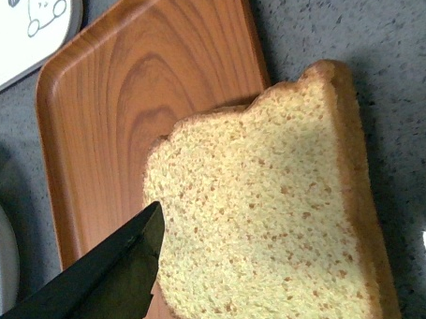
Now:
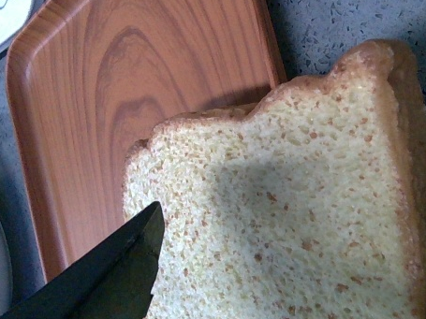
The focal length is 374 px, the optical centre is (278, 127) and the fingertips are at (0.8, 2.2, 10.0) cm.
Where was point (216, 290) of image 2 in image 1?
[220, 238]
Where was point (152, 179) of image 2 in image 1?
[170, 163]
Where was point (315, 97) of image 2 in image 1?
[289, 94]
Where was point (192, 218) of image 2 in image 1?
[203, 187]
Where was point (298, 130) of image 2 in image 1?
[279, 116]
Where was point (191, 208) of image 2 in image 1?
[202, 179]
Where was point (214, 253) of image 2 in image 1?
[219, 209]
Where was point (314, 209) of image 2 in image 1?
[289, 165]
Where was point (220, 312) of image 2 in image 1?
[222, 254]
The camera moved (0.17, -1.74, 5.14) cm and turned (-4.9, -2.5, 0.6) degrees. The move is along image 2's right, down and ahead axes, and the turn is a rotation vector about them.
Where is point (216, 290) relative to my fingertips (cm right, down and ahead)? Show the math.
In image 1: (220, 238)
Lens distortion: small
With the camera's turn undone = (220, 238) rotated by (4.9, 2.5, -0.6) degrees = (239, 204)
Disparity in y = 204 - 290 = -86 px
Pixels from centre = 204 - 127 = 77 px
Depth = (focal length × move down - pixels from centre × move ahead) / disparity = (374 × (-1.74) - 77 × 5.14) / (-86) = (-650.76 - 395.78) / (-86) = -1046.54 / (-86) = 12.2 cm
Right of the camera = (x - centre x) × depth / focal length = (216 - 278) × 12.2 / 374 = -2.0 cm
Down from the camera = (y - centre y) × depth / focal length = (290 - 127) × 12.2 / 374 = 5.3 cm
From the fingertips = (right, down, depth) - fingertips = (-2.0, 5.3, 12.2) - (0.8, 2.2, 10.0) = (-2.8, 3.1, 2.2) cm
Between the fingers? no
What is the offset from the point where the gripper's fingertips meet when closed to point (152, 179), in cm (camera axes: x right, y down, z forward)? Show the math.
In image 1: (170, 163)
Lens distortion: small
With the camera's turn undone = (170, 163) rotated by (4.9, 2.5, -0.6) degrees = (188, 132)
Disparity in y = 132 - 179 = -47 px
Pixels from centre = 132 - 127 = 5 px
Depth = (focal length × move down - pixels from centre × move ahead) / disparity = (374 × (-1.74) - 5 × 5.14) / (-47) = (-650.76 - 25.7) / (-47) = -676.46 / (-47) = 14.4 cm
Right of the camera = (x - centre x) × depth / focal length = (152 - 278) × 14.4 / 374 = -4.9 cm
Down from the camera = (y - centre y) × depth / focal length = (179 - 127) × 14.4 / 374 = 2.0 cm
From the fingertips = (right, down, depth) - fingertips = (-4.9, 2.0, 14.4) - (0.8, 2.2, 10.0) = (-5.7, -0.2, 4.4) cm
Between the fingers? no
